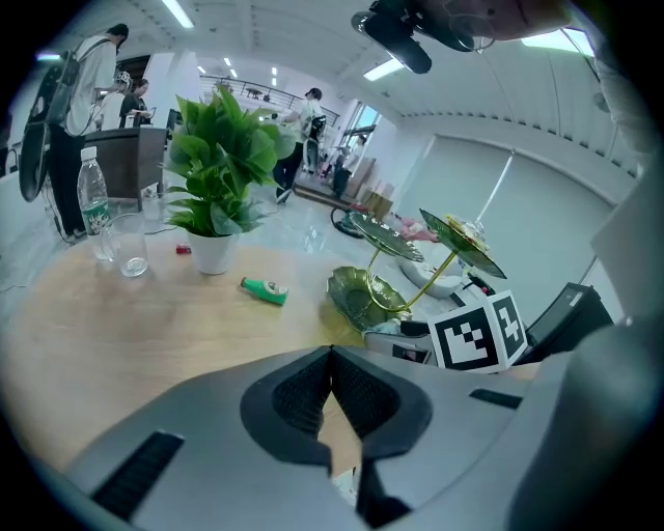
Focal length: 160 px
Along the viewing direction, how far away is point column 350, row 231, in centimetres? Number only. 230
Distance of point column 402, row 367 from the lens, in centimetres? Number only. 7
What's the camera depth reading for point column 408, row 143, in centimetres? Number only. 287
Less than 500 centimetres from the camera: is that where point column 381, row 202 is? Reply YES or NO. YES.
distance camera point column 398, row 127
Answer in centimetres. Number only. 303
Please give distance of point column 226, row 250 from point column 404, row 269. Answer in centimetres. Number only. 206
